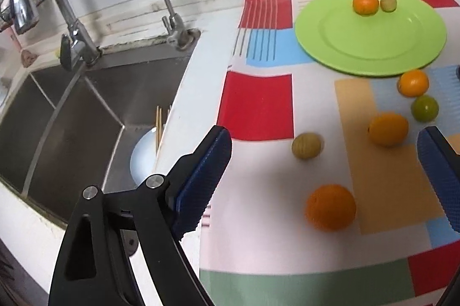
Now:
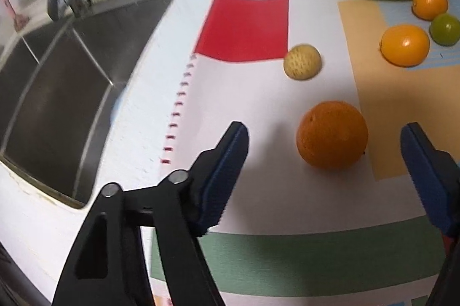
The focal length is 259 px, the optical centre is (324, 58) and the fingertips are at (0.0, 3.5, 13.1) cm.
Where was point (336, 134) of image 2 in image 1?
[333, 211]
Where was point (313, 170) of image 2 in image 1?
[316, 230]
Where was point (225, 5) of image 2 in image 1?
[237, 85]
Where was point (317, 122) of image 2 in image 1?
[320, 202]
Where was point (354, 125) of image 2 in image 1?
[346, 204]
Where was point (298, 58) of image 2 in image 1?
[302, 146]
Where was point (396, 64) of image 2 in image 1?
[382, 145]
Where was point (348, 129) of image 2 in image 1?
[342, 207]
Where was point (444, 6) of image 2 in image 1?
[425, 87]
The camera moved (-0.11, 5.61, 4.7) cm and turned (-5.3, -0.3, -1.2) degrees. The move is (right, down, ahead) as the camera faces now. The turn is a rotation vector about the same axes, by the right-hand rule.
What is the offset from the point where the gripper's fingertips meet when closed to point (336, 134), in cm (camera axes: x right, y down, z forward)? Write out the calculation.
In image 1: (333, 211)
Lens distortion: too large to triangulate
Depth: about 12.5 cm
Right of the camera = (x - centre x) * depth / focal length = (336 - 324) * 12.5 / 259 = 0.6 cm
Down from the camera = (y - centre y) * depth / focal length = (134 - 58) * 12.5 / 259 = 3.7 cm
Offset = (right, down, depth) - fingertips = (0.6, 3.7, 12.5) - (0.0, 3.5, 13.1) = (0.6, 0.2, -0.6) cm
If I closed now, would that point be between the fingertips? yes
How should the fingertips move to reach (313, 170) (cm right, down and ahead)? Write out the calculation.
In image 1: (316, 230)
Lens distortion: too large to triangulate
Depth: about 14.3 cm
Right of the camera: about -0.7 cm
Down from the camera: about 6.6 cm
Offset = (right, down, depth) - fingertips = (-0.7, 6.6, 14.3) - (0.0, 3.5, 13.1) = (-0.7, 3.1, 1.2) cm
If I closed now, would that point be between the fingertips? no
